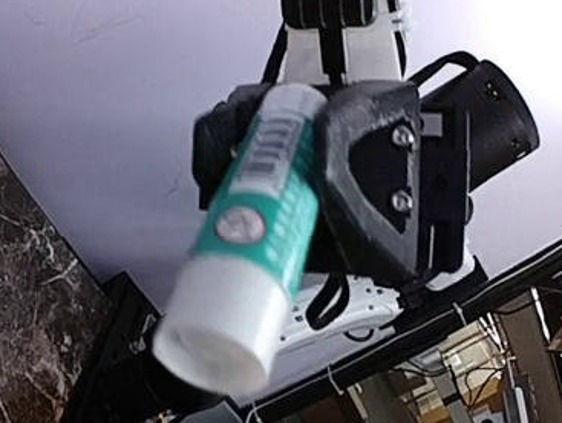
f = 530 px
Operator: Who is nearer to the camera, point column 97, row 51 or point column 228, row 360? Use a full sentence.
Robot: Between point column 97, row 51 and point column 228, row 360, the one closer to the camera is point column 228, row 360.
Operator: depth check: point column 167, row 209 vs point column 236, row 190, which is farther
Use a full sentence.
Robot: As for point column 167, row 209 and point column 236, row 190, the farther away is point column 167, row 209.
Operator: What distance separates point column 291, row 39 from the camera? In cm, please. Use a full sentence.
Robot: Point column 291, row 39 appears at a camera distance of 19.6cm.
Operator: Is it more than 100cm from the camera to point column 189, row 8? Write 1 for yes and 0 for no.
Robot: 0
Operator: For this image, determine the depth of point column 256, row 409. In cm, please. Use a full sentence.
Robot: Relative to the camera, point column 256, row 409 sits at a depth of 74.5cm.
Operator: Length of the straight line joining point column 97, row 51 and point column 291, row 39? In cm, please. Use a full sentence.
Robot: Taking depth into account, point column 97, row 51 and point column 291, row 39 are 44.5cm apart.
